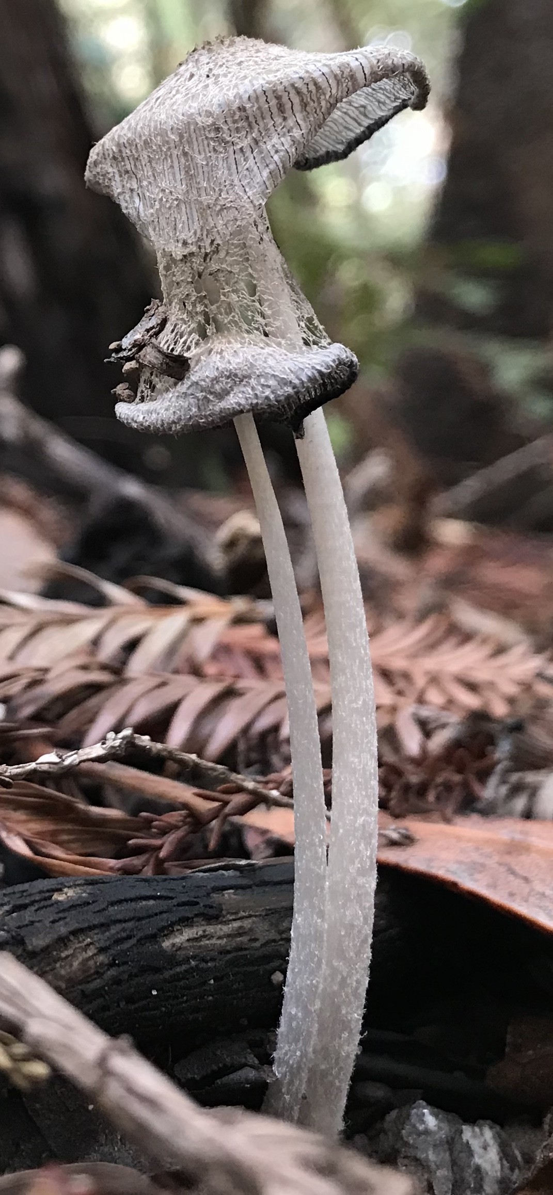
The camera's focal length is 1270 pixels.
Say the depth of the mushroom stem at (x=350, y=792). Measure in centimetres. Leave out the unit.

12.4

What distance is the mushroom at (x=287, y=380) from the camera at (centimetres)? Leave out the unit.

10.9

Is the point at (x=325, y=522) out past 5cm from the camera? Yes or no?

yes

How far away does the point at (x=268, y=1013) sit from the point where this was shot (centimetres)? Leave out the unit.

12.6

Say the depth of the point at (x=63, y=957). Measure in centimetres. Leave out the unit.

11.6

